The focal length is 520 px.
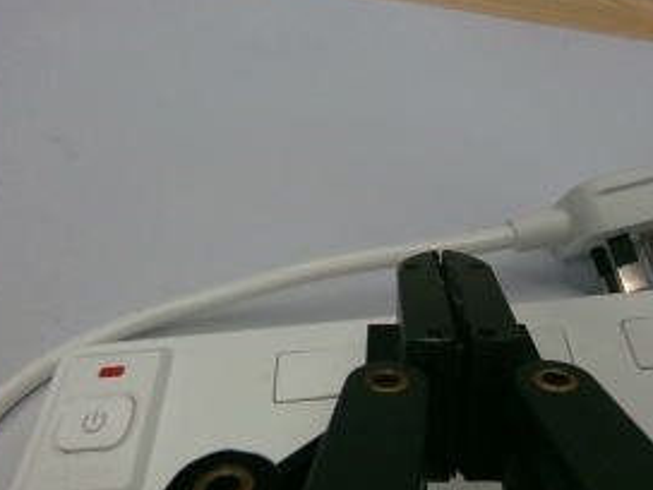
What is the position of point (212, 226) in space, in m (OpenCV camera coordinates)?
(-0.043, -0.007, 0.210)

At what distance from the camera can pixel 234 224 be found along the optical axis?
209mm

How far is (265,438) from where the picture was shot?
12.2 centimetres

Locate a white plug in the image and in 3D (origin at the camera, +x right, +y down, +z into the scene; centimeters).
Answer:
(630, 214), at (8.4, -0.8, 13.6)

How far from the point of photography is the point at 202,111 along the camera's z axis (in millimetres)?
266

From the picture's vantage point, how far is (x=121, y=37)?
0.334m

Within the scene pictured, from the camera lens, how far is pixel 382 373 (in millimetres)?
72

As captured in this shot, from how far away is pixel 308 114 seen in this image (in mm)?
248

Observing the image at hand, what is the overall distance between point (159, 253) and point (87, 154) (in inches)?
3.28

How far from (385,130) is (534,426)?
18.4 centimetres

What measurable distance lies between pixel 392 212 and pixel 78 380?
11.4cm

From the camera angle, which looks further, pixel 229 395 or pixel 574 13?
pixel 574 13

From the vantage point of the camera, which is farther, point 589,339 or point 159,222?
point 159,222

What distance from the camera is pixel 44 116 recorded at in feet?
0.944

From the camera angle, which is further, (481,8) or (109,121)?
(481,8)

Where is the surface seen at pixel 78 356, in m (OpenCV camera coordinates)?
(-0.067, 0.031, 0.151)

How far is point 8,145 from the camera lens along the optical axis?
0.907 feet

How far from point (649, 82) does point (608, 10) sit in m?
0.111
